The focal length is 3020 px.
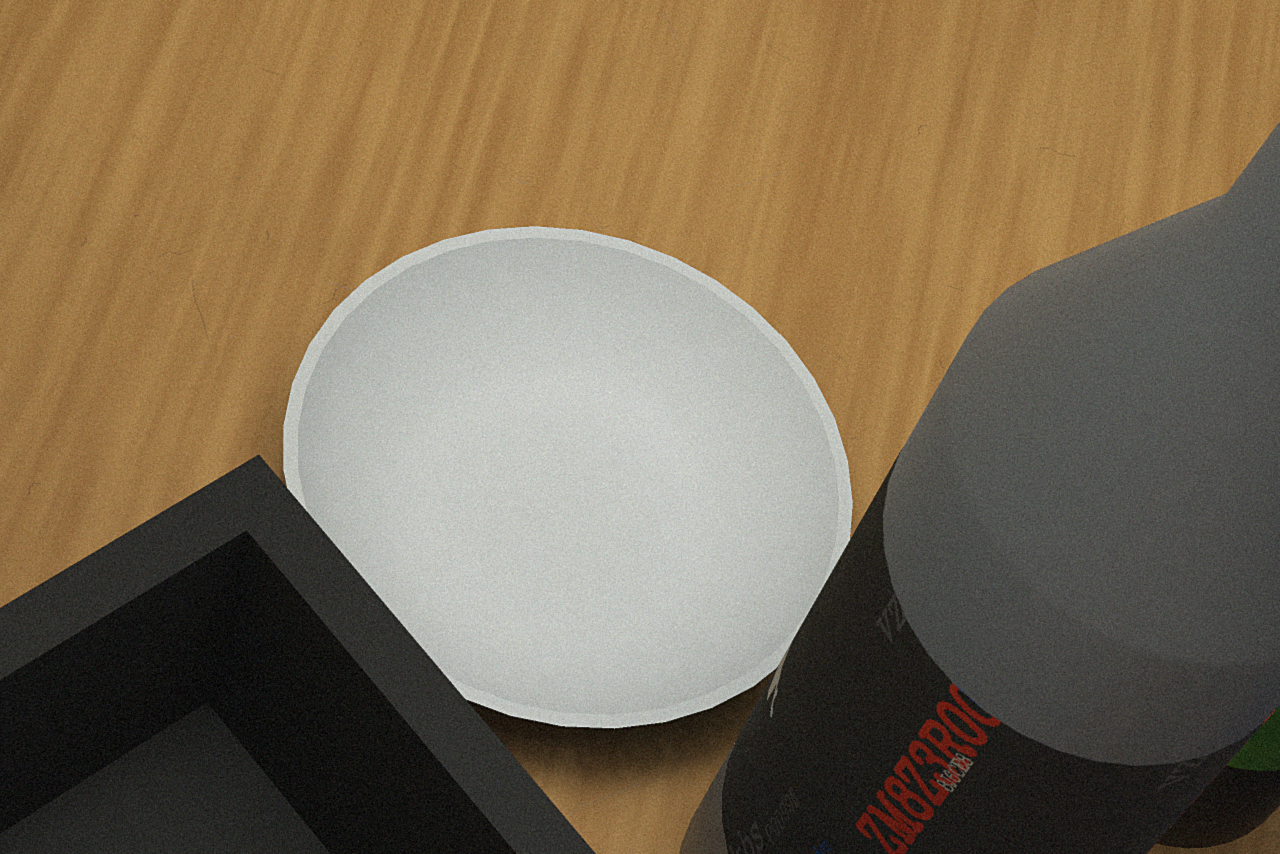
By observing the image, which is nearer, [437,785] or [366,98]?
[437,785]

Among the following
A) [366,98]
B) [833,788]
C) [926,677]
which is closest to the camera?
[926,677]

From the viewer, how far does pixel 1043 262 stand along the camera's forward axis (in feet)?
2.411

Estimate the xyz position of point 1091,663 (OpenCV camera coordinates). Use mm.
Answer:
(69, 36, 465)

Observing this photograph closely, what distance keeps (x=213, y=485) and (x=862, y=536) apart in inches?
5.01

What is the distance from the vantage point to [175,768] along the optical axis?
612mm

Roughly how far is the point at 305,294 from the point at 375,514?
6.2 cm

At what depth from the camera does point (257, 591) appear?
22.51 inches

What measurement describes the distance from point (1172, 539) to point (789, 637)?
191mm

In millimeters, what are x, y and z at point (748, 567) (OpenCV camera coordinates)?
(24, 31, 658)

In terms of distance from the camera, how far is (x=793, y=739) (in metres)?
0.548

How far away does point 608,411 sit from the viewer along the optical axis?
0.679 meters

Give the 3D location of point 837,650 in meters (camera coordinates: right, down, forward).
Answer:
(0.034, 0.039, 0.523)

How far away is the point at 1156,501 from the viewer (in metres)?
0.445

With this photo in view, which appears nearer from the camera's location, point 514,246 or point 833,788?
point 833,788

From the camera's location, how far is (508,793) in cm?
54.5

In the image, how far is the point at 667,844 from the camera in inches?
24.83

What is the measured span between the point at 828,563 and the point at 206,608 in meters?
0.139

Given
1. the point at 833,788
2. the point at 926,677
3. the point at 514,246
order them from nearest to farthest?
1. the point at 926,677
2. the point at 833,788
3. the point at 514,246

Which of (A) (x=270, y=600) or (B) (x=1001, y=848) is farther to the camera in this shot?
(A) (x=270, y=600)

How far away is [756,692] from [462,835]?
11.7cm

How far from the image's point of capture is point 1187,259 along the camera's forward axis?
0.437m

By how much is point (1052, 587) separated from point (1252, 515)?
1.30 inches
